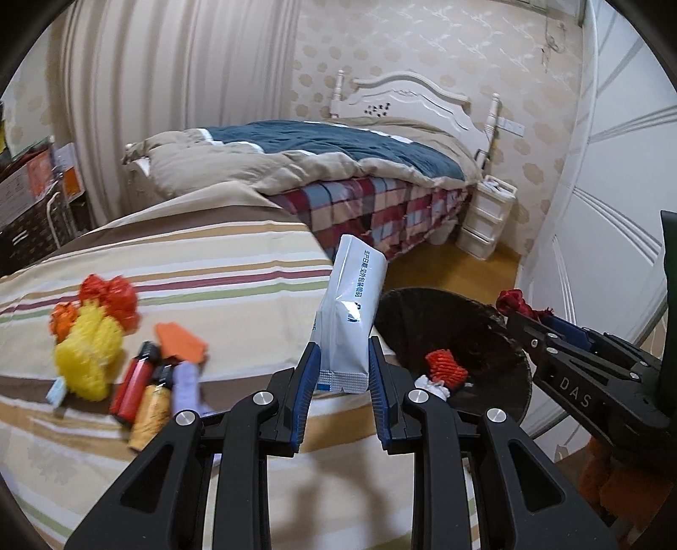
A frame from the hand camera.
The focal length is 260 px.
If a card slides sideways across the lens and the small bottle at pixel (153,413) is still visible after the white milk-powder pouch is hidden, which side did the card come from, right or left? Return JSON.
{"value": "right"}
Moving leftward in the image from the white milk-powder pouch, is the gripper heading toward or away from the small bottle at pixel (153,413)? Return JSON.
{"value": "toward"}
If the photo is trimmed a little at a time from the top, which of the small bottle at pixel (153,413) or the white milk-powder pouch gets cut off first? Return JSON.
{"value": "the white milk-powder pouch"}
